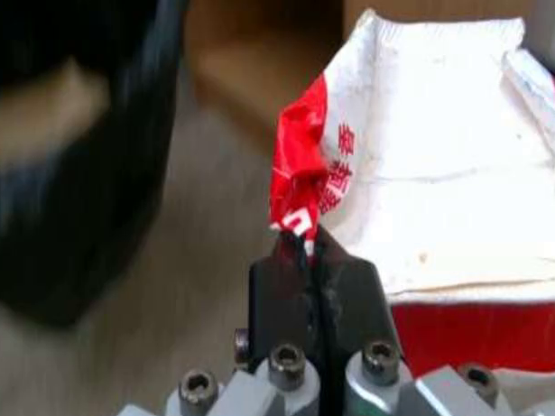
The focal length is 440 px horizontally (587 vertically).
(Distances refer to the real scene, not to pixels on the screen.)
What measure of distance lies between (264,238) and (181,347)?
14.0 cm

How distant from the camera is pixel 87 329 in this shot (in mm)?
435

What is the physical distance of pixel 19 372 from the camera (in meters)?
0.407

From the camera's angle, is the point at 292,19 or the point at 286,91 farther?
the point at 292,19

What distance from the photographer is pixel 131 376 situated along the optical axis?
39.2 centimetres

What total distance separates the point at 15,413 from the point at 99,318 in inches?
3.89

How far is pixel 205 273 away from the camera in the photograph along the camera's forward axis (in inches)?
18.51

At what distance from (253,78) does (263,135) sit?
77 millimetres

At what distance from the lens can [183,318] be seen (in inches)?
16.99

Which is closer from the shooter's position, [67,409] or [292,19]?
[67,409]

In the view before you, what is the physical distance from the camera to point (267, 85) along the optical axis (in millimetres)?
618

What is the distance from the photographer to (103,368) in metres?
0.401

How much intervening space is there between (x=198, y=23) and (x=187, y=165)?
21.1 cm

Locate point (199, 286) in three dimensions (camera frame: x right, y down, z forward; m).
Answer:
(-0.082, 0.063, 0.459)

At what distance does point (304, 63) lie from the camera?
0.648 meters

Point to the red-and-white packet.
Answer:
(452, 214)

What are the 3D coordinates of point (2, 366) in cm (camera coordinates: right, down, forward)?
(-26.9, 11.6, 41.2)
